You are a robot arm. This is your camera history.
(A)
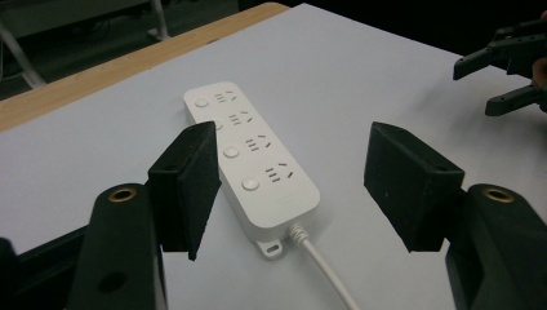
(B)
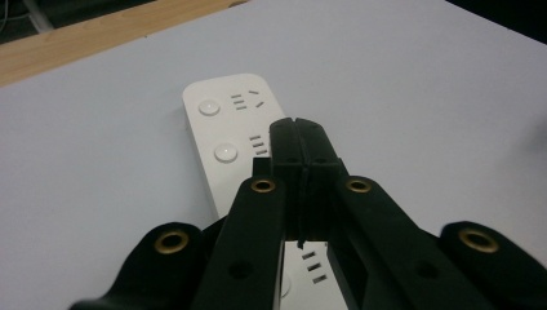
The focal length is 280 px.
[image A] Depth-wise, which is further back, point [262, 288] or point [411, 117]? point [411, 117]
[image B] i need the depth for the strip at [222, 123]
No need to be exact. 0.20 metres
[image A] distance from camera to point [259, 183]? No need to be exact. 0.25 metres
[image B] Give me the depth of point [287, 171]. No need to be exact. 0.08 metres
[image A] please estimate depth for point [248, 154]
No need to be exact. 0.27 metres
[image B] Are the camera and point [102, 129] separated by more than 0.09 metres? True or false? true
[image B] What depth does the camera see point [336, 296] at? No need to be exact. 0.14 metres
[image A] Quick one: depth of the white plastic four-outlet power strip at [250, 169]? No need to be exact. 0.26 metres
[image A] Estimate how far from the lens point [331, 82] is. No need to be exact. 0.42 metres
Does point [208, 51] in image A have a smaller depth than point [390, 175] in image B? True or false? false
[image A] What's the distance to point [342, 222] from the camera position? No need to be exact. 0.26 metres
